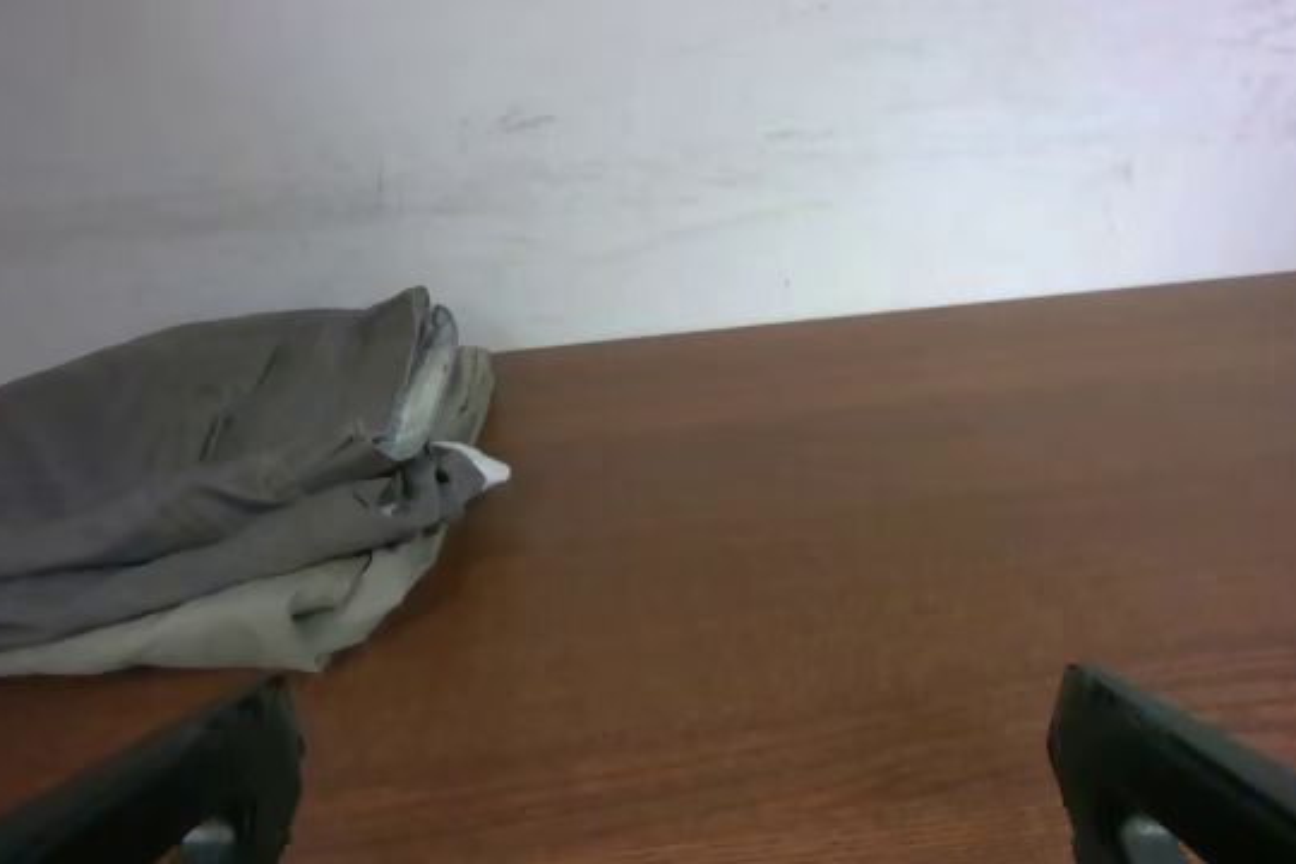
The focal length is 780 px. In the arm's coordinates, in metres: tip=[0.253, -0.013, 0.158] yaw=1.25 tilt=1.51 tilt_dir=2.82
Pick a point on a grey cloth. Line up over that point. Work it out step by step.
Grey cloth: pixel (116, 514)
Spot straight below the gripper: below the image
Offset right in the image: about -0.257 m
Offset up in the image: about 0.213 m
Image right, in the arm's axes = (cos(yaw), sin(yaw)) = (cos(1.25), sin(1.25)) = (0.315, 0.949)
Image up, in the arm's axes = (-sin(yaw), cos(yaw)) = (-0.949, 0.315)
Move = offset right * image right + offset up * image up = -0.257 * (0.315, 0.949) + 0.213 * (-0.949, 0.315) = (-0.283, -0.177) m
New position = tip + move = (0.253, -0.013) + (-0.283, -0.177) = (-0.030, -0.190) m
Length of the move = sqrt((-0.283)^2 + (-0.177)^2) = 0.334 m
Lined up before moving (within 0.02 m)? 0.334 >= 0.02, so no
